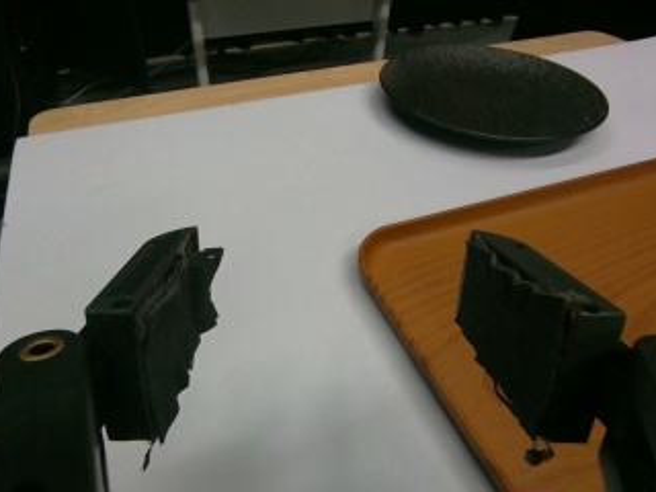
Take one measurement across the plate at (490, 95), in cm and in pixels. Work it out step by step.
Physical size: about 20.4 cm
Edges: (380, 73), (604, 121)
Size in the image = sqrt((604 - 380)^2 + (121 - 73)^2) = 229 px
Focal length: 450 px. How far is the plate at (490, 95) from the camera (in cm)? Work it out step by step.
Distance from the camera = focal length * physical size / size in the image = 450 * 20.4 / 229 = 40.1 cm
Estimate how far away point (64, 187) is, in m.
0.344
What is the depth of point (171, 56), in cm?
180.3
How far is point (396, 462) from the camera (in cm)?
19.6
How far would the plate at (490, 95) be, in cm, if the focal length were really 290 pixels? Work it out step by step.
Distance from the camera = focal length * physical size / size in the image = 290 * 20.4 / 229 = 25.8 cm
